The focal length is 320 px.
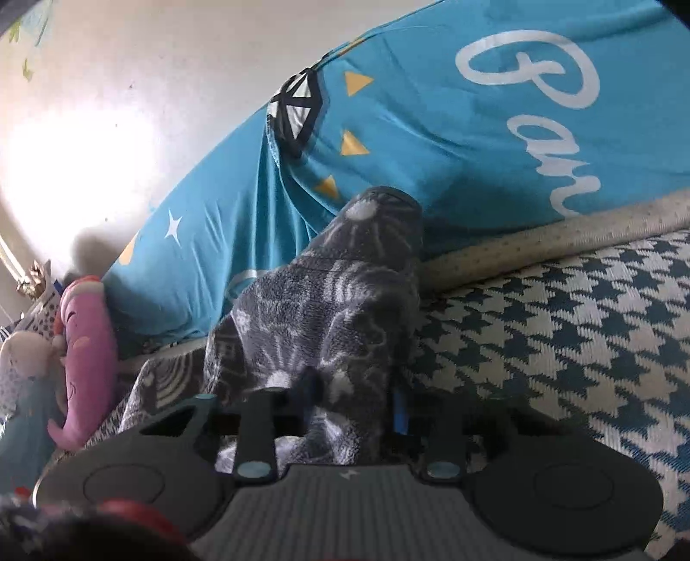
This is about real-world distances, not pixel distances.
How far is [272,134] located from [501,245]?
17.9 centimetres

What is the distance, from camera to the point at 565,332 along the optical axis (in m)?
0.122

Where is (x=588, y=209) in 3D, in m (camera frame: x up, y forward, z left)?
(0.055, 0.148, -0.144)

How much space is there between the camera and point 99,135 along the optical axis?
0.358 meters

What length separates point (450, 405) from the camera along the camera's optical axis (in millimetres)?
82

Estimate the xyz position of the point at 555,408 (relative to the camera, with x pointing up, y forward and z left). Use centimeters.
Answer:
(-4.3, 10.3, -8.2)

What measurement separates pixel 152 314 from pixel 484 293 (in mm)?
459

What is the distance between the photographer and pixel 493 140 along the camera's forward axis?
0.157 meters

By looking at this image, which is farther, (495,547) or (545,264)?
(545,264)

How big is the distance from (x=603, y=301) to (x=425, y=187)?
0.124m

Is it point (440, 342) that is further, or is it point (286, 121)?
point (286, 121)

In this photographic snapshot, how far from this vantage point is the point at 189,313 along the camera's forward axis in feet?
1.233

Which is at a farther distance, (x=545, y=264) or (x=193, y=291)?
(x=193, y=291)

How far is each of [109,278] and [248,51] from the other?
458 millimetres

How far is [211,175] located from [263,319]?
188mm

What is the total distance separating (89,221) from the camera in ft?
1.684

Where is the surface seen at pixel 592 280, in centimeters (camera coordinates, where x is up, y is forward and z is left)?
(1.0, 12.8, -12.3)

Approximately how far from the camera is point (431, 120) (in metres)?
0.168

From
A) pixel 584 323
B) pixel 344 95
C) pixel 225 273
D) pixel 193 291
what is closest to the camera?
pixel 584 323

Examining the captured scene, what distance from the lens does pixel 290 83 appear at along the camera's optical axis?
212 millimetres

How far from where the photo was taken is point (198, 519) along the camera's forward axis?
40mm

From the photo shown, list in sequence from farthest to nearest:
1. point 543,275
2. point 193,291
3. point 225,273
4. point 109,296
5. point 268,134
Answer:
1. point 109,296
2. point 193,291
3. point 225,273
4. point 268,134
5. point 543,275

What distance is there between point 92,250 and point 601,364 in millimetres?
873
